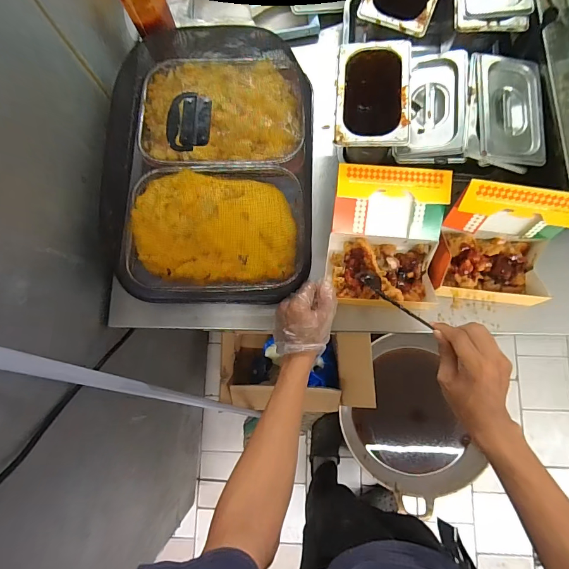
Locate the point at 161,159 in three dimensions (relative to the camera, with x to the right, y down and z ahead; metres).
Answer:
(-0.222, -0.226, 0.650)

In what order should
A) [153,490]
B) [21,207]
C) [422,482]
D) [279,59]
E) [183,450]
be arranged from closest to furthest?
[21,207] → [279,59] → [153,490] → [183,450] → [422,482]

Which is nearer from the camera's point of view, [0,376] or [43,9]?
[0,376]

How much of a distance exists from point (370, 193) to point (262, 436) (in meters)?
0.391

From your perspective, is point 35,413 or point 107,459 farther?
point 107,459

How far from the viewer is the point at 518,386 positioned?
1.441 meters

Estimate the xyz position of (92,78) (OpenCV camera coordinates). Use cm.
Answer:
(-31.9, -34.2, 59.9)

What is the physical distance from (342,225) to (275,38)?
0.340m

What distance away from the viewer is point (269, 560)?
37.3 cm

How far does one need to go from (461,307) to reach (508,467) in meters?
0.285

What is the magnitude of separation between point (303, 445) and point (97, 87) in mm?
1312

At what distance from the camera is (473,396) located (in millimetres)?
418

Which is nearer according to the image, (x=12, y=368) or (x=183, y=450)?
(x=12, y=368)

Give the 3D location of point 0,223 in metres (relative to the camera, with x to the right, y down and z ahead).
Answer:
(-0.337, -0.073, 0.429)

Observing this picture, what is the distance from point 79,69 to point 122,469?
28.43 inches

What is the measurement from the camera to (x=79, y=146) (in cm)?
56.8

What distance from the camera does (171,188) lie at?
24.46 inches

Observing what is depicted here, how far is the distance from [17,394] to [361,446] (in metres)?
1.144

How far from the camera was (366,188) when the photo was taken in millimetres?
567

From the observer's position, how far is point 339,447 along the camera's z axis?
1.389m

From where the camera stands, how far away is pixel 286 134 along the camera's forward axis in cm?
64.7

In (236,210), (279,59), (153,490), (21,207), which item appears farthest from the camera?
(153,490)

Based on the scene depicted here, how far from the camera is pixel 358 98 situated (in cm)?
65.4
